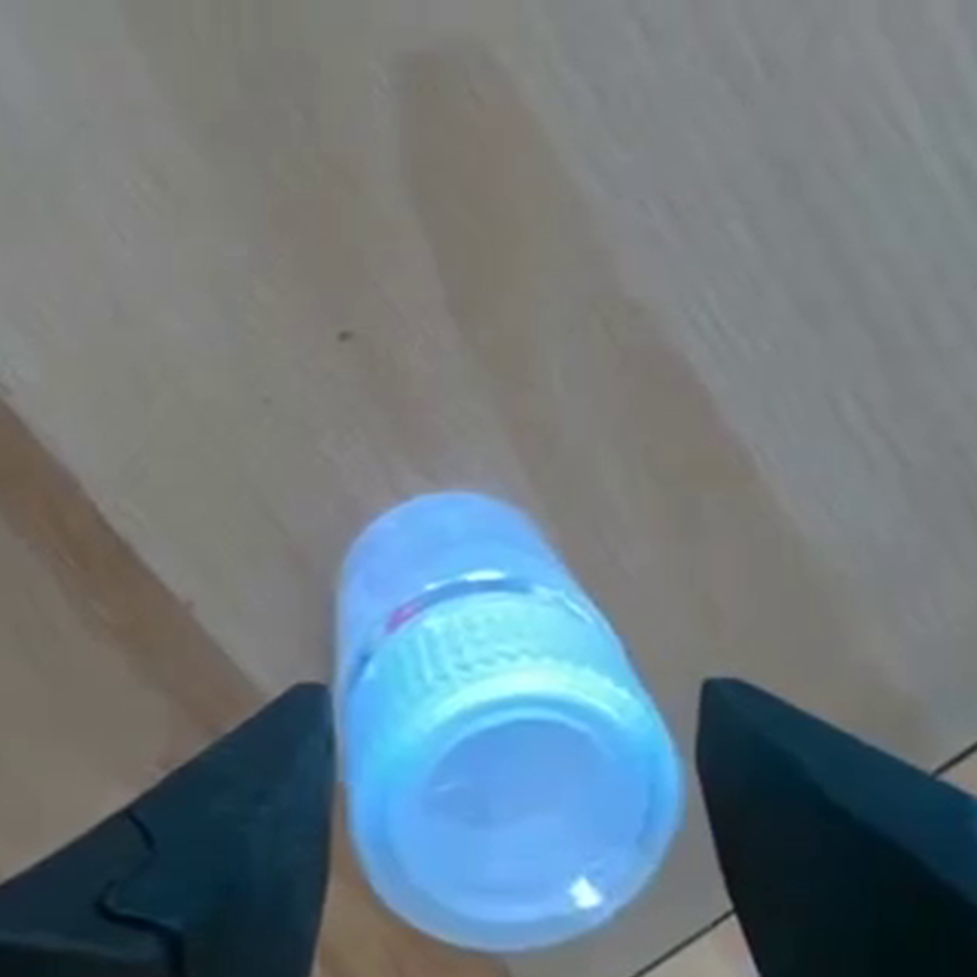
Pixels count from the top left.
Input: Compare the depth of the shelf board @ (816, 276) and the white cap @ (496, 749); which is closer to the camera?
Output: The white cap, by the look of it.
Input: Looking at the white cap @ (496, 749), how wide is it? [centimetres]
Output: About 2.9 cm, judging by the image.
